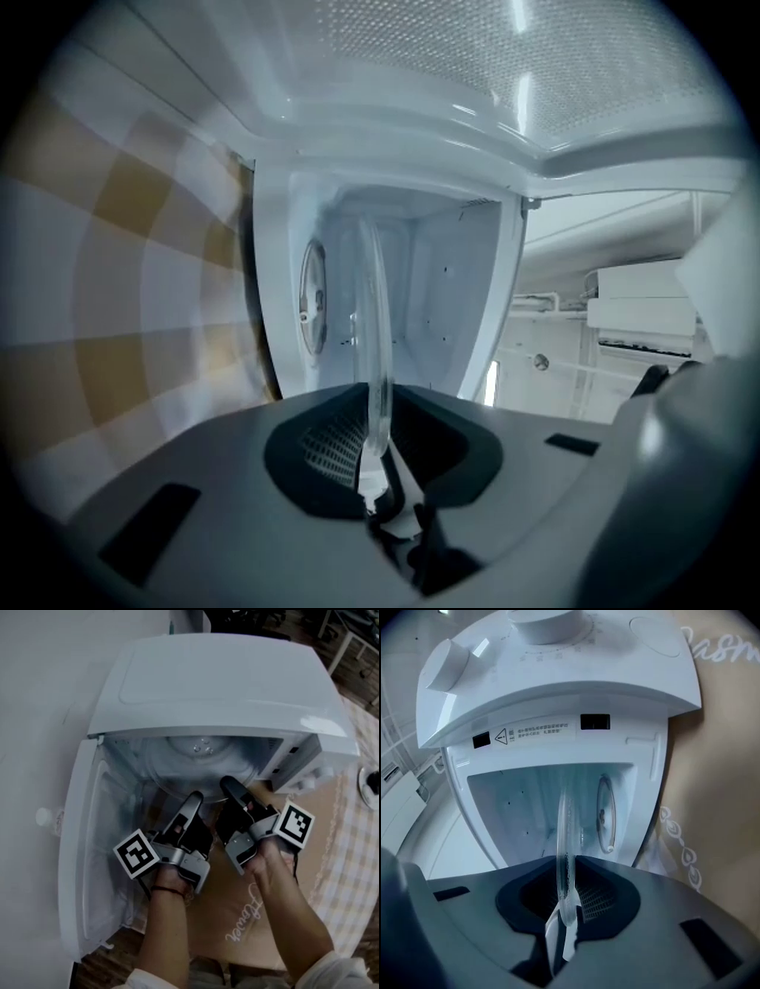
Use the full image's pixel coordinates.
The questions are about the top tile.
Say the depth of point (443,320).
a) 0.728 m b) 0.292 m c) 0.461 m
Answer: b
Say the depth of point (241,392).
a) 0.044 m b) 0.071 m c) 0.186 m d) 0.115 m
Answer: d
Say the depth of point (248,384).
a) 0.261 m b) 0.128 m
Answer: b
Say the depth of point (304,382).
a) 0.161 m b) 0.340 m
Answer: a
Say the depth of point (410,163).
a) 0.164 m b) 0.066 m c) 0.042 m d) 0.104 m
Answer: d
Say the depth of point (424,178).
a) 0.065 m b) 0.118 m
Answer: b
